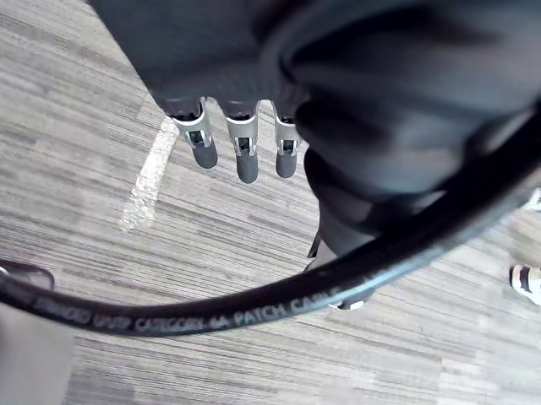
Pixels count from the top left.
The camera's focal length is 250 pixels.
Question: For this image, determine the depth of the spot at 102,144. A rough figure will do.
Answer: About 48 centimetres.

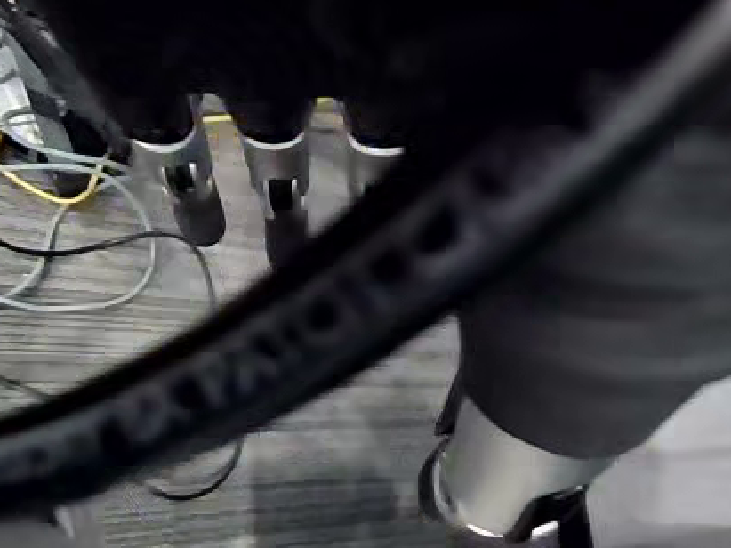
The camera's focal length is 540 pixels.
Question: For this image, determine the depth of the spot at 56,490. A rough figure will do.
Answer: About 7 centimetres.

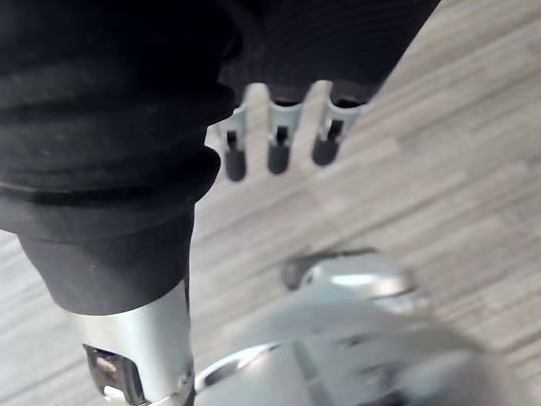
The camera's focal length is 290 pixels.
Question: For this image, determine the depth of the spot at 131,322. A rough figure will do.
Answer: About 6 centimetres.

